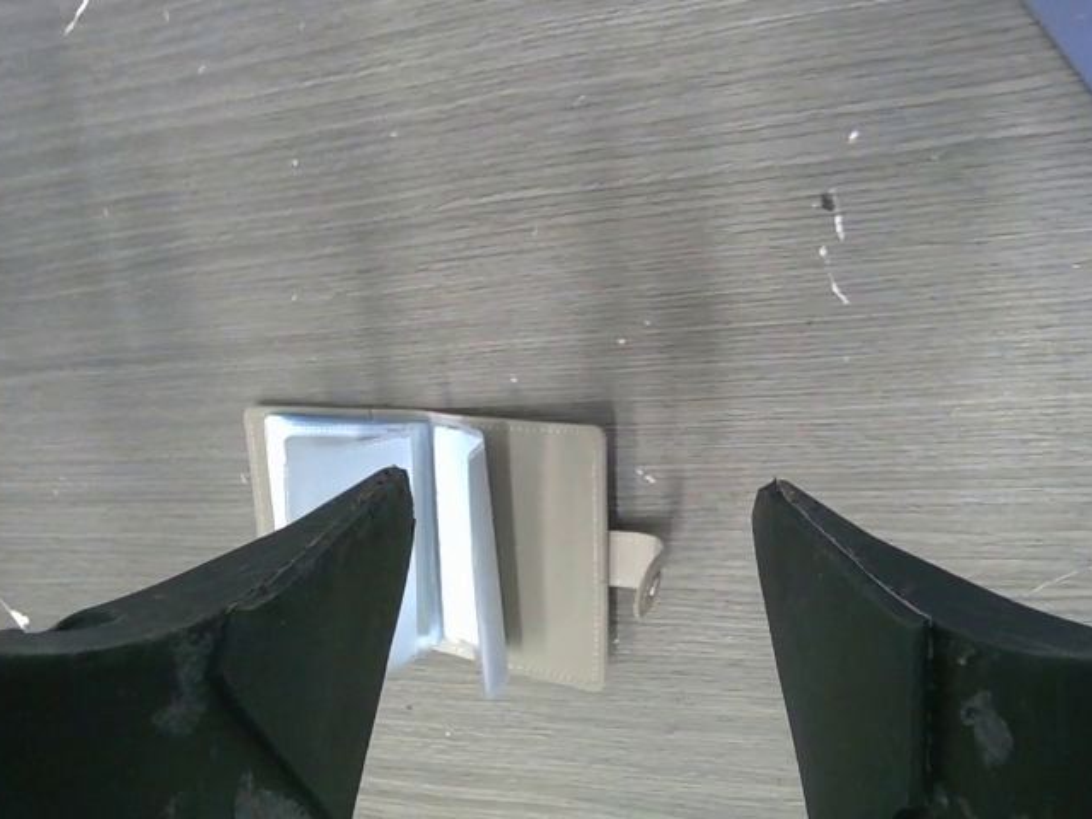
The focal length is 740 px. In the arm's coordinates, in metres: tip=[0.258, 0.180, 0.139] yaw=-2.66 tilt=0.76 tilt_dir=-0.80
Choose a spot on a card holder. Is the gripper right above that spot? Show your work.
Card holder: at (519, 558)
Going straight down, the gripper lands at: (682, 405)
Offset right in the image ~ -0.058 m
Offset up in the image ~ -0.060 m
Image right, in the arm's axes = (cos(yaw), sin(yaw)) = (cos(-2.66), sin(-2.66)) = (-0.886, -0.463)
Image up, in the arm's axes = (-sin(yaw), cos(yaw)) = (0.463, -0.886)
Move = offset right * image right + offset up * image up = -0.058 * (-0.886, -0.463) + (-0.060) * (0.463, -0.886) = (0.024, 0.080) m
New position = tip + move = (0.258, 0.180) + (0.024, 0.080) = (0.282, 0.260) m
Distance to move = sqrt(0.024**2 + 0.080**2) = 0.084 m
Lined up (within 0.02 m)? 0.084 >= 0.02, so no
